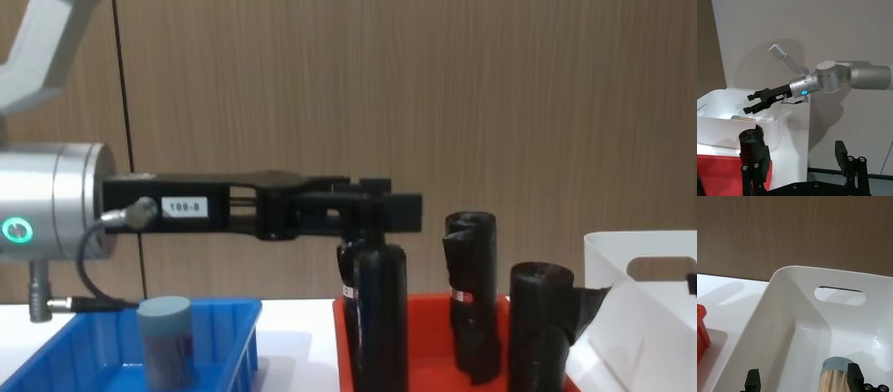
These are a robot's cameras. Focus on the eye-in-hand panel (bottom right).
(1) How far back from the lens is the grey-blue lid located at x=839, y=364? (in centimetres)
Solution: 26.5 centimetres.
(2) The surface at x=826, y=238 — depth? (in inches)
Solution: 16.0 inches.
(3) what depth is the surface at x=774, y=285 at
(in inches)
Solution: 12.0 inches.
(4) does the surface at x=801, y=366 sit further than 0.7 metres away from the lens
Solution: No.
